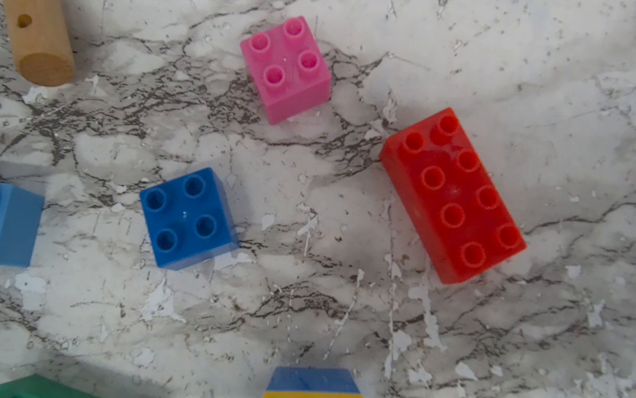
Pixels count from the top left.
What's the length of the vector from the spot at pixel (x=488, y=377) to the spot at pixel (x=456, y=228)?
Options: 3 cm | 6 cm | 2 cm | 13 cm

6 cm

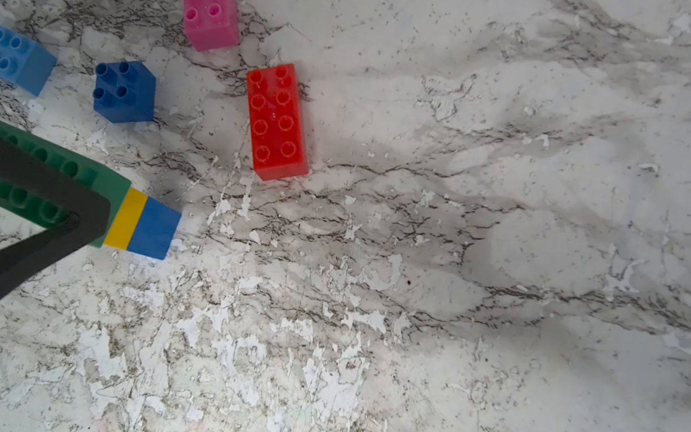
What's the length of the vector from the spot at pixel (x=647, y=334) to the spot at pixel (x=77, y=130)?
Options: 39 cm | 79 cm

39 cm

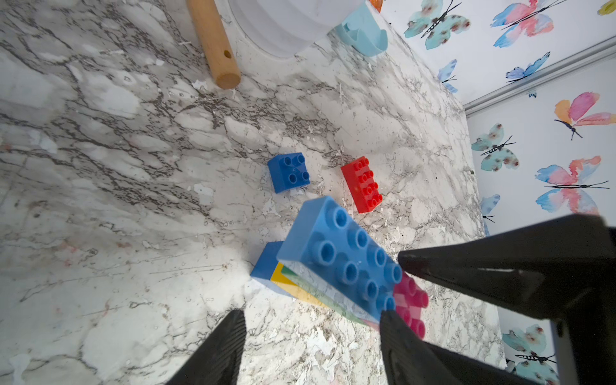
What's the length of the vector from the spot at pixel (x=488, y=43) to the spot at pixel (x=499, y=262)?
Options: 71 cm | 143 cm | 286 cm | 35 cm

71 cm

